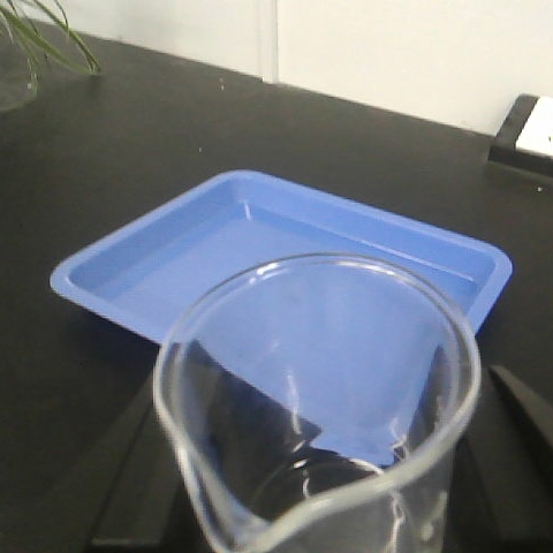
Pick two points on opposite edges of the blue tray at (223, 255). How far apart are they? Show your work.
Actual span ≈ 37.5 cm
Edges: (63, 262), (489, 245)
Span in pixels = √((489 − 63)² + (262 − 245)²) = 426 px
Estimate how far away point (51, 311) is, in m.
0.479
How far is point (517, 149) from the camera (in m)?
0.729
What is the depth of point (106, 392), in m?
0.409
